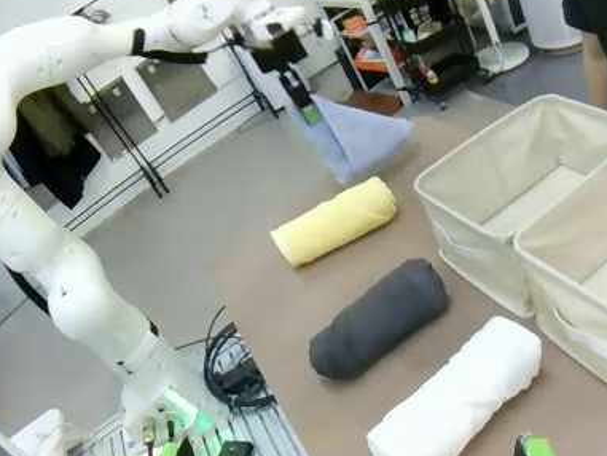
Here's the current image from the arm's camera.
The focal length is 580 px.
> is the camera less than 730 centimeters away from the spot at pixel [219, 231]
yes
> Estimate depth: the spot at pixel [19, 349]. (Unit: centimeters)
343.8 centimeters
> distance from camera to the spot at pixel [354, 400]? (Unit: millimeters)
735 millimeters
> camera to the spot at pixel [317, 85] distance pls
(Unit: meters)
4.321 meters
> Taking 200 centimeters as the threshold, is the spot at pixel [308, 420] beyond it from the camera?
no
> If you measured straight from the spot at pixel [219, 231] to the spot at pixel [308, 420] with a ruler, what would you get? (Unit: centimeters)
251.9 centimeters
